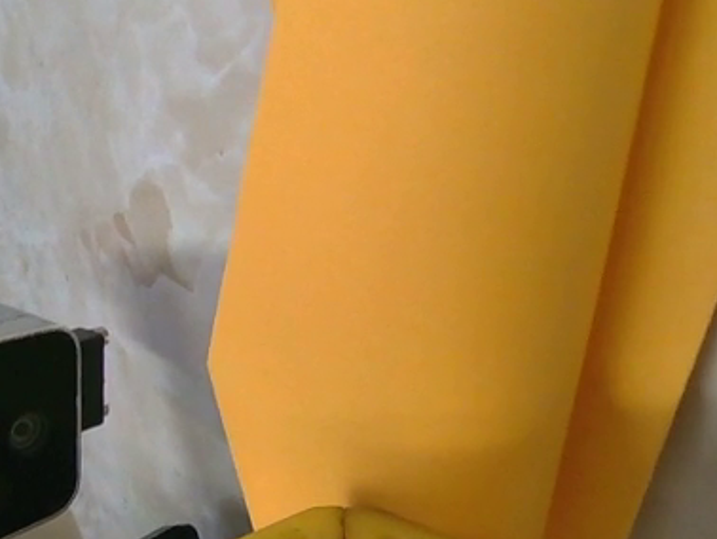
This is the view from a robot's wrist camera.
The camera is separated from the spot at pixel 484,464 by 8cm.
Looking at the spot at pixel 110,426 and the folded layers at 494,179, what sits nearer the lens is the folded layers at 494,179.
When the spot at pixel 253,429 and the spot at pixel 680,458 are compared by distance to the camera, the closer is the spot at pixel 680,458.
